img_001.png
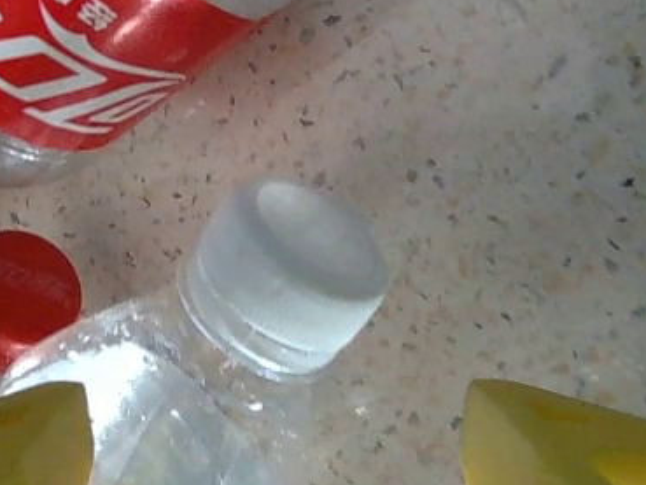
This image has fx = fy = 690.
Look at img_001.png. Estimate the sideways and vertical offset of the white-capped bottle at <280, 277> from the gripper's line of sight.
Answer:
0.1 centimeters right, 0.5 centimeters up
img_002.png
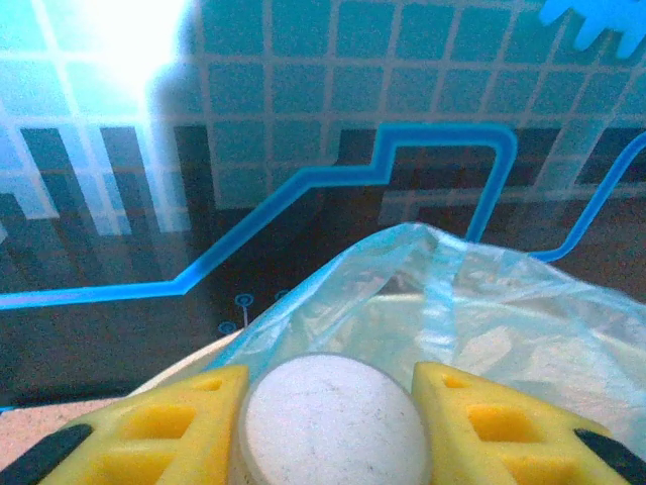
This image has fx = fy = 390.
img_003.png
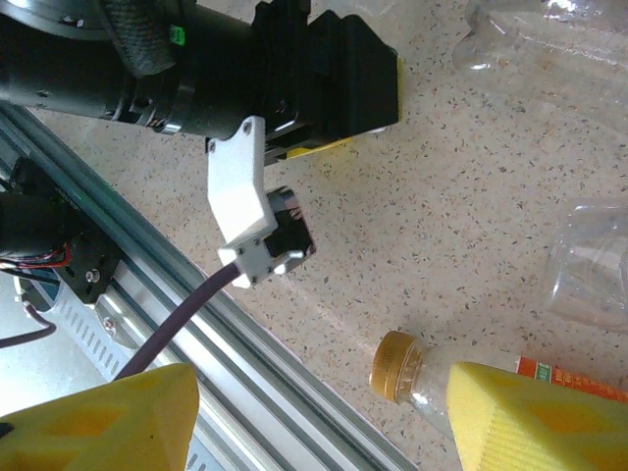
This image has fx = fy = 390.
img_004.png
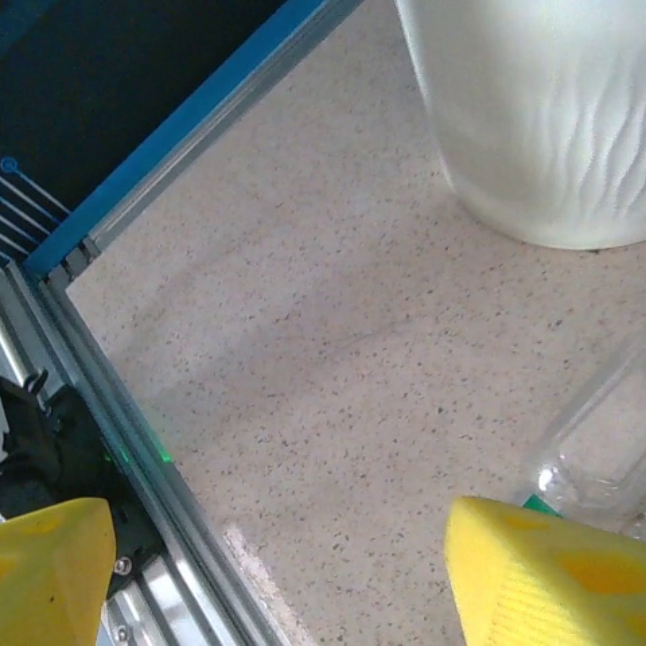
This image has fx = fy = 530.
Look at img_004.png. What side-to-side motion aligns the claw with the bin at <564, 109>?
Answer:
14.6 centimeters right
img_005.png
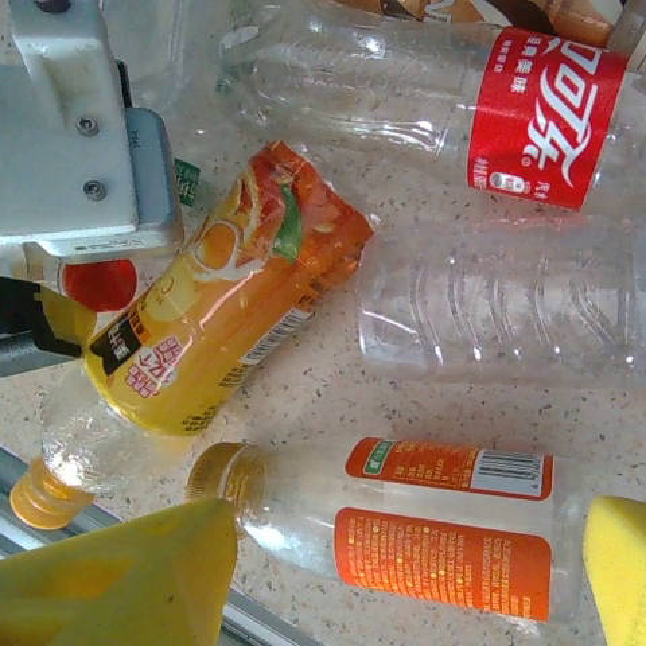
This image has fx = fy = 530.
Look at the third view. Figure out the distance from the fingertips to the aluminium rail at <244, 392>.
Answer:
around 24.2 centimeters
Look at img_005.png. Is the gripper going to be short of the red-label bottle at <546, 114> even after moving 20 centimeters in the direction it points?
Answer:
nope
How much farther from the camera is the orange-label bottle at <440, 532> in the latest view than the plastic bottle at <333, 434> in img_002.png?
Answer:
10.8 centimeters
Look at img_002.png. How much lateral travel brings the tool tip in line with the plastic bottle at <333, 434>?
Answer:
0.1 centimeters right
